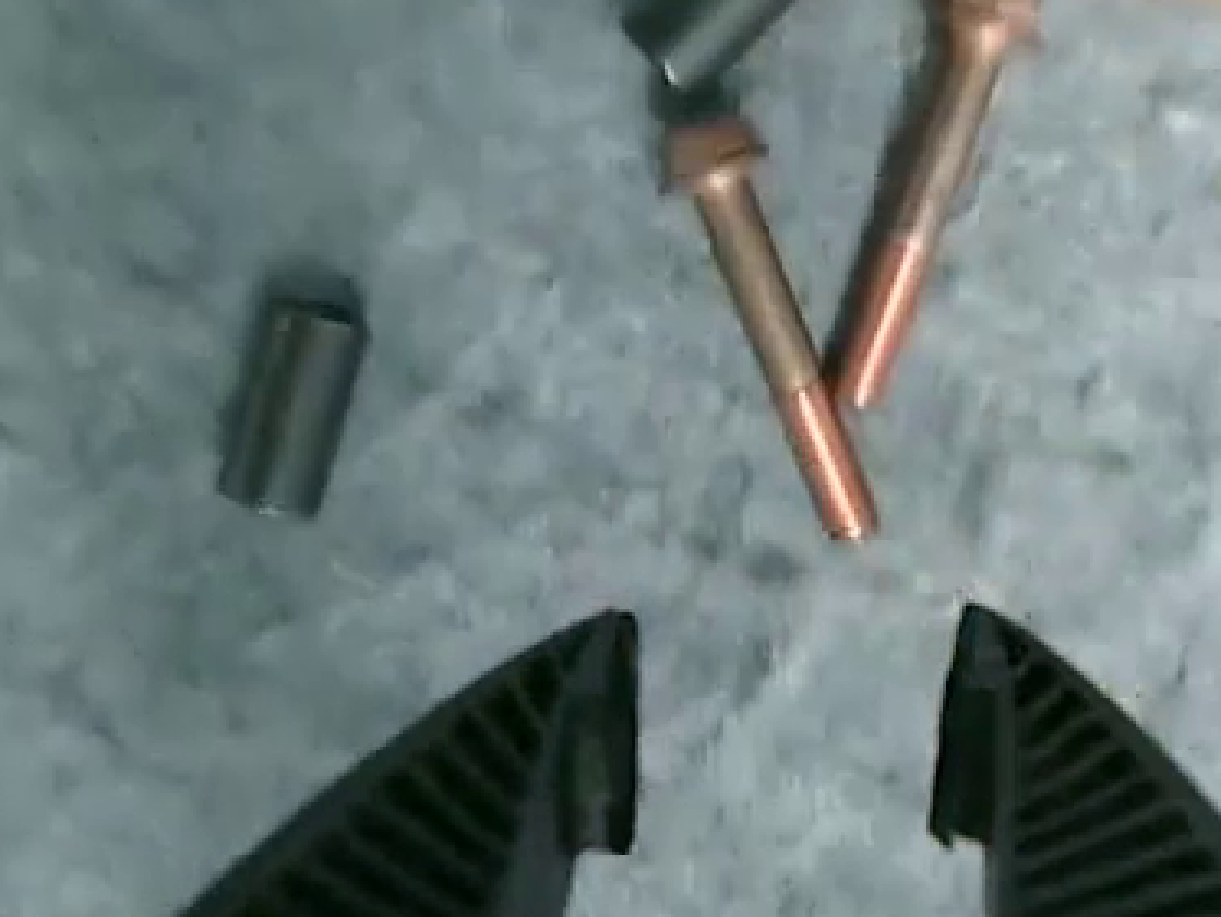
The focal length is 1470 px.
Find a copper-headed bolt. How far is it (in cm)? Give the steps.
Position in the image: (711, 155)
Edge pixels: (702, 122), (830, 535)
Apparent span = sqrt((830 - 702)^2 + (535 - 122)^2) = 432 px
Physical span: about 7.3 cm
Distance from the camera = focal length * physical span / apparent span = 1470 * 7.3 / 432 = 24.8 cm
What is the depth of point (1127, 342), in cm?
25.3
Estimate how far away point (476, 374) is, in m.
0.26
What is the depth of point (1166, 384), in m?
0.25
